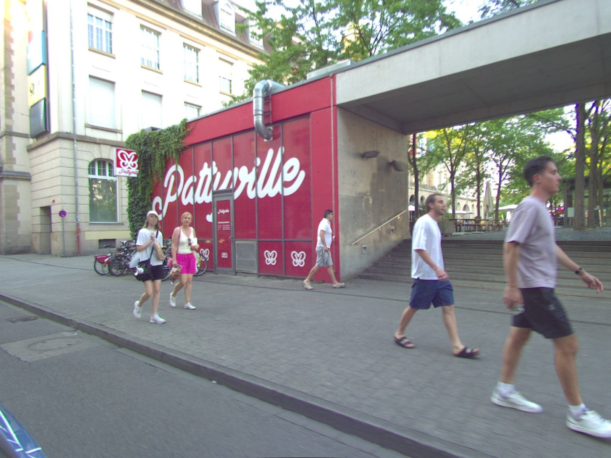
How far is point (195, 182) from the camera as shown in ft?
42.1

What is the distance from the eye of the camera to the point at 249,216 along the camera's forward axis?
11193 mm

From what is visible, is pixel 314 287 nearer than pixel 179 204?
Yes

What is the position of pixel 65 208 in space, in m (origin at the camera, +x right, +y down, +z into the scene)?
(-14.37, -1.19, 22.80)

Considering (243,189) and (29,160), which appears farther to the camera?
(29,160)

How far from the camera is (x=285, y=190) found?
33.7 feet

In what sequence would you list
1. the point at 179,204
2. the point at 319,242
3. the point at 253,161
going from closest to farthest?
the point at 319,242, the point at 253,161, the point at 179,204

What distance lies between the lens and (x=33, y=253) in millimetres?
25993

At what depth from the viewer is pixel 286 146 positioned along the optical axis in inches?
403

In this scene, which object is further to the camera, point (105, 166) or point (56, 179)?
point (105, 166)

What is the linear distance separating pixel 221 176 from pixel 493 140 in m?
23.0

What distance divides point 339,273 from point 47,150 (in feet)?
76.5

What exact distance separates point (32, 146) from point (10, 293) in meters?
20.1

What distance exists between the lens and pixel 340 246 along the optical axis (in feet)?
29.9

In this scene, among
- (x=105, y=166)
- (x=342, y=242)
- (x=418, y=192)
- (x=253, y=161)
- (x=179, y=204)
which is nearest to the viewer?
(x=418, y=192)

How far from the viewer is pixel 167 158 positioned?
13.8 meters

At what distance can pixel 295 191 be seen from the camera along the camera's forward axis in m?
10.1

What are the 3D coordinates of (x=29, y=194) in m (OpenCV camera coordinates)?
(-18.94, -2.34, 26.14)

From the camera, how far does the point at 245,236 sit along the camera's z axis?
11.3 meters

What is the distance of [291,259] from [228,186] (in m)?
3.32

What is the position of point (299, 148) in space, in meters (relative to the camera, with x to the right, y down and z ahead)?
(-0.15, -2.05, 9.94)

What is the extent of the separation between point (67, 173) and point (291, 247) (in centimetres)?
1931

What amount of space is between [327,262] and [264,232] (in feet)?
9.48
